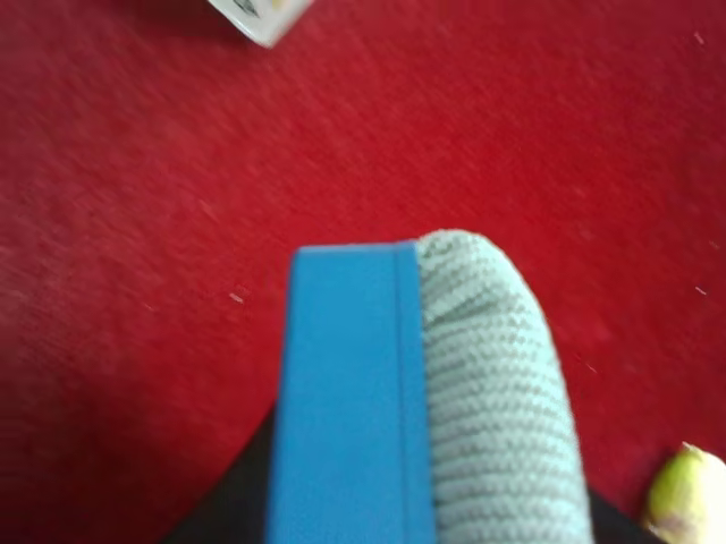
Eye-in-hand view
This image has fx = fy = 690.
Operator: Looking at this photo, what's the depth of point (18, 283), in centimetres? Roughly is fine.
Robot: 16 centimetres.
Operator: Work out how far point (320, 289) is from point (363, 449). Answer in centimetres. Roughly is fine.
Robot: 2 centimetres.
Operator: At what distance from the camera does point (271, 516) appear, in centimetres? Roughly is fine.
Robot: 7 centimetres.
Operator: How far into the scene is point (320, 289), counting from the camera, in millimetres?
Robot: 84 millimetres.
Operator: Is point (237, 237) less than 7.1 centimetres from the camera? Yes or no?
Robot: No.
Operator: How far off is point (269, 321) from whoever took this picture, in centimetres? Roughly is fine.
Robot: 18 centimetres.
